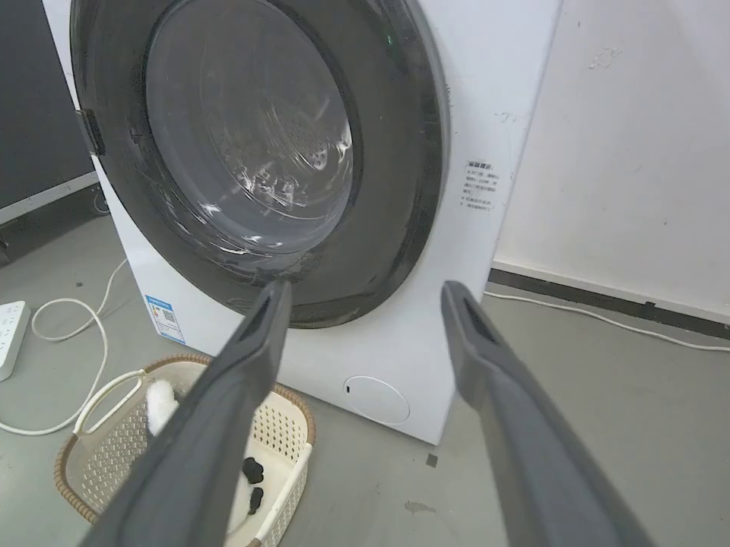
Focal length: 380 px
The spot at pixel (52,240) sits 113.7 centimeters from the camera.
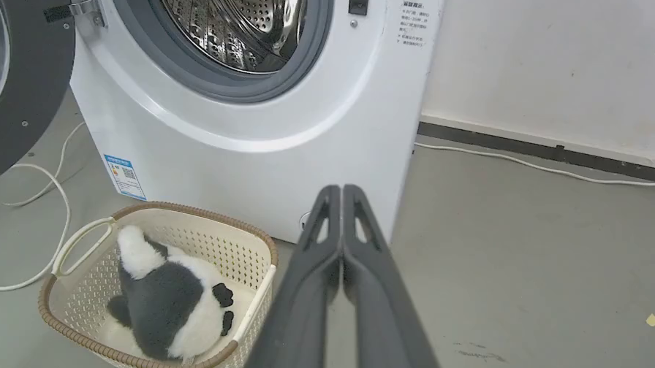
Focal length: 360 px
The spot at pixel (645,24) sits 73.2 centimeters from the camera.
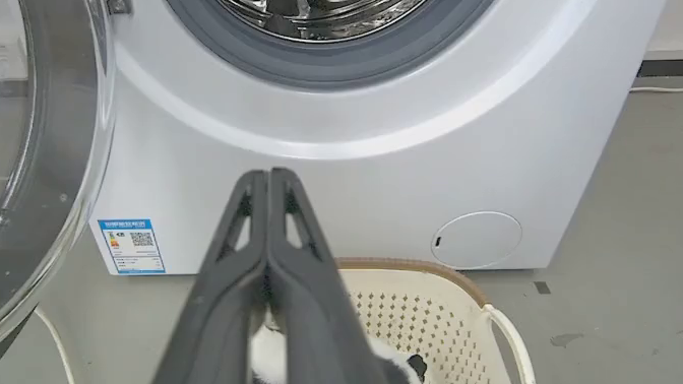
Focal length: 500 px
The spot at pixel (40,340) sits 62.5 centimeters from the camera.
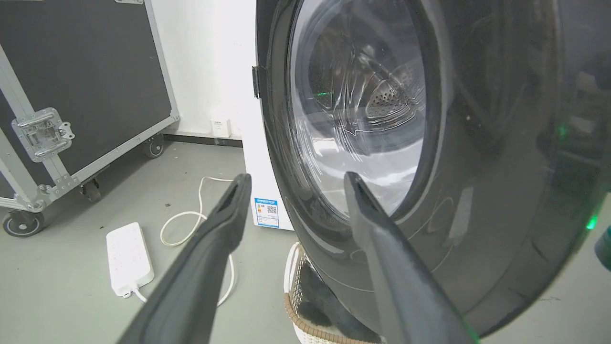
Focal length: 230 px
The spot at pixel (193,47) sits 103.0 centimeters from the camera.
